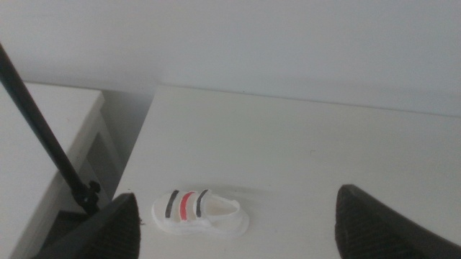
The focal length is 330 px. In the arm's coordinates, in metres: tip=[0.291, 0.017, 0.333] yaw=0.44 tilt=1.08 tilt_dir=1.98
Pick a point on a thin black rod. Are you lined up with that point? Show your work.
Thin black rod: at (44, 129)
Spot straight below the gripper: below the picture
Error right in the picture: about -0.220 m
Error up in the picture: about 0.211 m
Picture right, in the arm's axes = (cos(yaw), sin(yaw)) = (cos(0.44), sin(0.44)) = (0.905, 0.426)
Picture up, in the arm's axes = (-sin(yaw), cos(yaw)) = (-0.426, 0.905)
Move = error right * picture right + error up * picture up = -0.220 * (0.905, 0.426) + 0.211 * (-0.426, 0.905) = (-0.289, 0.097) m
Target = tip + move = (0.291, 0.017) + (-0.289, 0.097) = (0.002, 0.114) m
Length of the move = sqrt((-0.289)^2 + 0.097^2) = 0.305 m
Lined up (within 0.02 m)? 0.305 >= 0.02, so no
